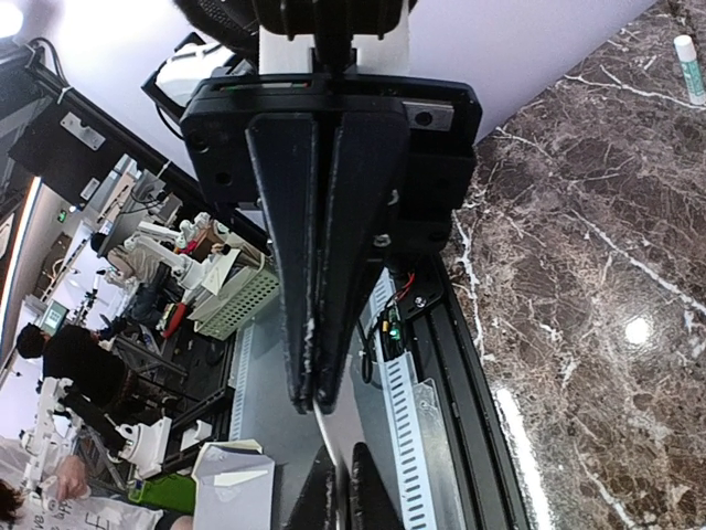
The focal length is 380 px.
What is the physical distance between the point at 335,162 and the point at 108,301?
3952mm

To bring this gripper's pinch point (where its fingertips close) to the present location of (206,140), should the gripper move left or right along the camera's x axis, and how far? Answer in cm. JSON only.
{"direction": "left", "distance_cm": 4.5}

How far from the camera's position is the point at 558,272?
0.363m

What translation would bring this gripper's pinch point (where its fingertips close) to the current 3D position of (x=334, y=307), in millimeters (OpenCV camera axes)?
(-2, -42, -5)

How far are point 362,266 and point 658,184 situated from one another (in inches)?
16.14

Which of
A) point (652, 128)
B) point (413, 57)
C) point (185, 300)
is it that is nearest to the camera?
point (652, 128)

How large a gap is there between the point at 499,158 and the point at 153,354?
3.388m

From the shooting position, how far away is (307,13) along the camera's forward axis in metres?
0.073

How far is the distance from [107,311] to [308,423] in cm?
352.2

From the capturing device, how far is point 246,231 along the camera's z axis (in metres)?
0.750

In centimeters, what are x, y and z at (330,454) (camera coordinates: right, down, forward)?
(-0.3, 4.5, 8.3)

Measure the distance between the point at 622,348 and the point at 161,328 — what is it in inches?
119.94

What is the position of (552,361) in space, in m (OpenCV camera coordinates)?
(0.200, 0.092, 0.317)

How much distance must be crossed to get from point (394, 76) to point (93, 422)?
93.6cm

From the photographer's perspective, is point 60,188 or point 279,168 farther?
point 60,188

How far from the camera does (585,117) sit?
1.436 feet

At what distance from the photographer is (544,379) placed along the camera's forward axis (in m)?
0.313

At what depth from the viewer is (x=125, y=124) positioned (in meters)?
0.586

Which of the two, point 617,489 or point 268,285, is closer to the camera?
point 617,489

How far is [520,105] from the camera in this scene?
58.4 cm

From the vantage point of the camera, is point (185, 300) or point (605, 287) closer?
point (605, 287)

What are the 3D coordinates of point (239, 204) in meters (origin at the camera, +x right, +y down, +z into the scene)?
(-0.043, -0.025, 0.152)

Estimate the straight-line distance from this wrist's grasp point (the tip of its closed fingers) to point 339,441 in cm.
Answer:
1.0

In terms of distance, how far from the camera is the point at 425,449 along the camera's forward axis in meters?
0.361

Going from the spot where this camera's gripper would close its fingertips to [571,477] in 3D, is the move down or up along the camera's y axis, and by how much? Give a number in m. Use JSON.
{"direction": "down", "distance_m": 0.123}

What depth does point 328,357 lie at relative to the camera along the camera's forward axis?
0.283 ft

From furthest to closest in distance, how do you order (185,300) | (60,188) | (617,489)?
(185,300), (60,188), (617,489)
